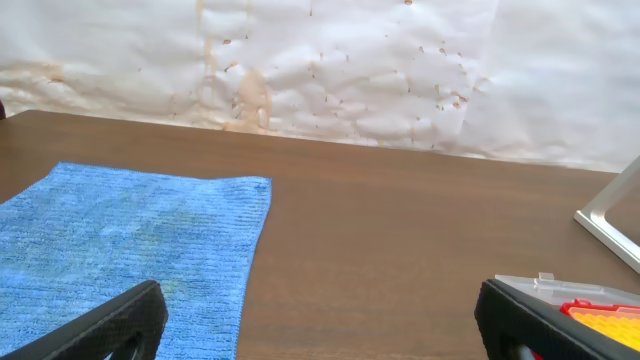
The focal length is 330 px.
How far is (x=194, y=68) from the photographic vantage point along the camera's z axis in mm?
560

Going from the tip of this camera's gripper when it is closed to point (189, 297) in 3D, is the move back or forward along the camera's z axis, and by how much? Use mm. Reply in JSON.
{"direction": "forward", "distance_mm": 188}

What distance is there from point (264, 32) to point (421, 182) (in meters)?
0.354

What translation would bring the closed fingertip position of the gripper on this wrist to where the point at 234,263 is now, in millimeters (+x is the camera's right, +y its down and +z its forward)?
(-78, 46, 227)

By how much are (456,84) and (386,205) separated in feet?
0.913

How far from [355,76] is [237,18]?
0.710 feet

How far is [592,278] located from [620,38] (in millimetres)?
429

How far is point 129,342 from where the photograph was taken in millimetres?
86

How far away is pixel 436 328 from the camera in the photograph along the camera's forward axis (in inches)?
11.28

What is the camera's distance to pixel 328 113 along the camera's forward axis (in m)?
0.594

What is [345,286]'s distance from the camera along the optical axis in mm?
318

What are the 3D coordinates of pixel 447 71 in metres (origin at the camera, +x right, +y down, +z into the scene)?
(0.232, -0.189, 0.556)

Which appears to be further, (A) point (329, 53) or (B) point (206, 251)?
(A) point (329, 53)

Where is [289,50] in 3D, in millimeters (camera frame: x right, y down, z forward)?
(-39, -220, 546)

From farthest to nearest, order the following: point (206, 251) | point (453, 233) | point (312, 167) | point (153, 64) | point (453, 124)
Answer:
point (453, 124), point (153, 64), point (312, 167), point (453, 233), point (206, 251)

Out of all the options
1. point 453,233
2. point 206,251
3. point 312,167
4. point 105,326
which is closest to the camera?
point 105,326

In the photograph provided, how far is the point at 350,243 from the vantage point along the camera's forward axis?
0.373 m

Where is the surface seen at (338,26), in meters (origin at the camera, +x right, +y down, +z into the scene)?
(0.042, -0.253, 0.528)

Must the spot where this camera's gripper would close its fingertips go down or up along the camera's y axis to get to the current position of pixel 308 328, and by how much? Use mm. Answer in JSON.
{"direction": "down", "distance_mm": 89}

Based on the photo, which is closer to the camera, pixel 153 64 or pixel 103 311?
pixel 103 311

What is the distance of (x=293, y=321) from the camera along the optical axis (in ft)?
0.913

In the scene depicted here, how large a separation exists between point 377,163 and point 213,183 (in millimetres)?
274

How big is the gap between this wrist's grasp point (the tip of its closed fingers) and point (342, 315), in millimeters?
211

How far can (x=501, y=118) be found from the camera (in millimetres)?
593

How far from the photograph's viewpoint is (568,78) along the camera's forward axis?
1.839ft

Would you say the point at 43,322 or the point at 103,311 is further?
the point at 43,322

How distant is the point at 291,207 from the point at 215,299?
0.162 m
